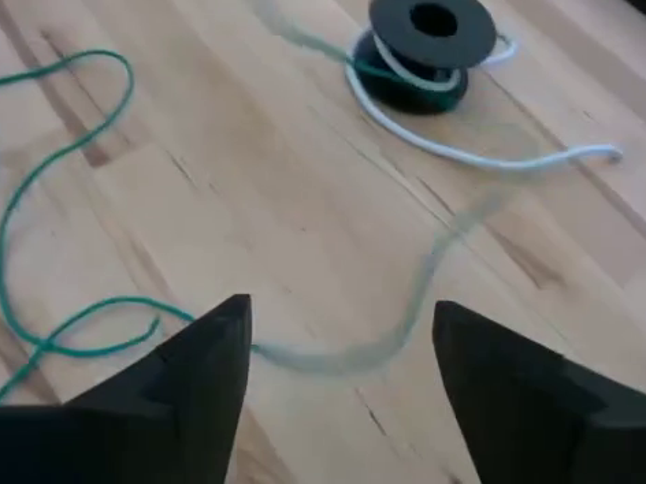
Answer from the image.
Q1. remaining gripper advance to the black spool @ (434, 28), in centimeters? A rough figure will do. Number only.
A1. 16

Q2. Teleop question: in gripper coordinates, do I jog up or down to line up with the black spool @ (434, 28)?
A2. up

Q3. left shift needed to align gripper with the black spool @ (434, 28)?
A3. nope

